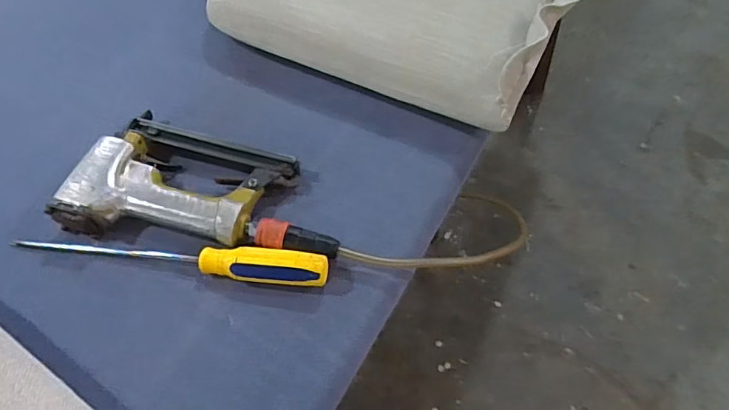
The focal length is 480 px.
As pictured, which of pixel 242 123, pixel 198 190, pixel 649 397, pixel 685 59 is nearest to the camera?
pixel 198 190

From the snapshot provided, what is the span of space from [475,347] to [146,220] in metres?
0.869

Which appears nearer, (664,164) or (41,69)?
(41,69)

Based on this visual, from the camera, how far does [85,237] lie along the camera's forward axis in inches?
18.03

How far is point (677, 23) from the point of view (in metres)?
1.546

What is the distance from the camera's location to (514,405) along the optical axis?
106.3 centimetres

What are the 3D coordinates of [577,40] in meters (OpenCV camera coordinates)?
(0.665, -0.513, 1.502)

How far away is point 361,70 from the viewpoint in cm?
50.3

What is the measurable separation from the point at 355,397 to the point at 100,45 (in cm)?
83.9

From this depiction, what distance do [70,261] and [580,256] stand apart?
1.108 meters

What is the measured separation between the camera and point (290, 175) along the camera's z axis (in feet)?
1.543

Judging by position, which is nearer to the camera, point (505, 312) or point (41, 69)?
point (41, 69)

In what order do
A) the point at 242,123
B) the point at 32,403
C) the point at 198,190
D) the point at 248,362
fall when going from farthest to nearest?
the point at 242,123
the point at 198,190
the point at 248,362
the point at 32,403

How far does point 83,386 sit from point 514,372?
36.77 inches

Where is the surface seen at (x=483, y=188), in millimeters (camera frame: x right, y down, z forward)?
(353, -49, 1426)

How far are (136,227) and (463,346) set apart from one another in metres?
0.855

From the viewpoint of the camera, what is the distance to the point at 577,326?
1113 millimetres

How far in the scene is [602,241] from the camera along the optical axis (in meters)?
1.194

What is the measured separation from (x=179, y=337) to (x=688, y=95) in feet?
5.466

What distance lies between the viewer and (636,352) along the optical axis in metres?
1.089

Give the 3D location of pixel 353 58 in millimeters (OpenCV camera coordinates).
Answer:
(-12, -153, 503)

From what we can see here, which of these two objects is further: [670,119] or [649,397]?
[670,119]

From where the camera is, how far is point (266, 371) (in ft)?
1.311
